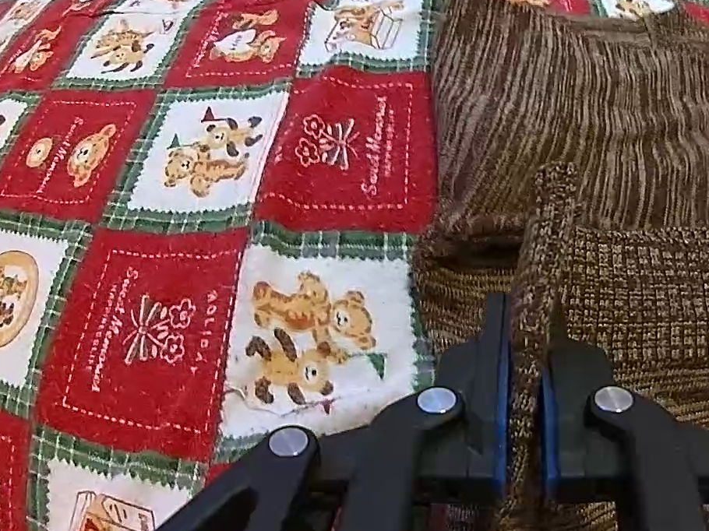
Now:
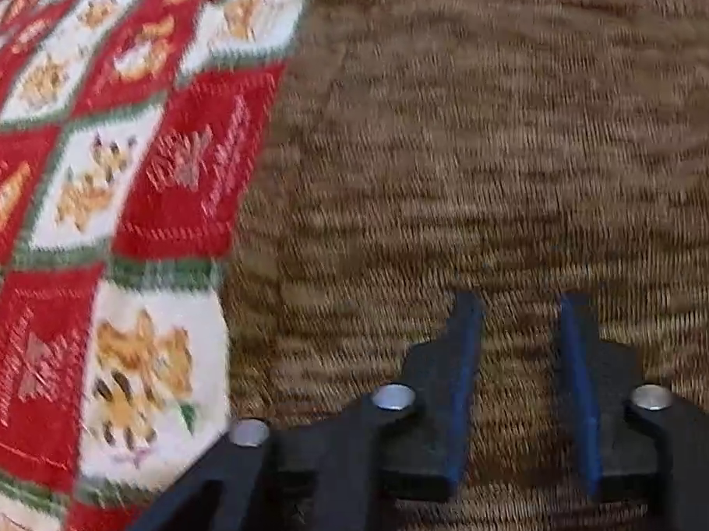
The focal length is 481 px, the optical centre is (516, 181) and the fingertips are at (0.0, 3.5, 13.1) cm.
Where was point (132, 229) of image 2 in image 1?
[278, 198]
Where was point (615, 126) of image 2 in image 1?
[679, 170]
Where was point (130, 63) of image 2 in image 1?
[233, 45]
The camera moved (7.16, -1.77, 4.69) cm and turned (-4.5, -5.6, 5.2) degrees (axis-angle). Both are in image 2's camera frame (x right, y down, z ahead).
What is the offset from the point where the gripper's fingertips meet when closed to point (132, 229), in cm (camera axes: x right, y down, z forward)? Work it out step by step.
Same point in image 1: (278, 198)
Lens distortion: too large to triangulate
Depth ≈ 14.2 cm
Right of the camera ≈ -15.0 cm
Down from the camera ≈ 1.9 cm
Offset = (right, down, depth) - fingertips = (-15.0, 1.9, 14.2) - (0.0, 3.5, 13.1) = (-15.0, -1.6, 1.1) cm
Between the fingers? no
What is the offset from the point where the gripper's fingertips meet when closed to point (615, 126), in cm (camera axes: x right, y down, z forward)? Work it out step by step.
Same point in image 1: (679, 170)
Lens distortion: too large to triangulate
Depth ≈ 16.1 cm
Right of the camera = (x - centre x) * depth / focal length = (615 - 516) * 16.1 / 481 = 3.3 cm
Down from the camera = (y - centre y) * depth / focal length = (126 - 181) * 16.1 / 481 = -1.8 cm
Offset = (right, down, depth) - fingertips = (3.3, -1.8, 16.1) - (0.0, 3.5, 13.1) = (3.3, -5.3, 3.0) cm
Between the fingers? no
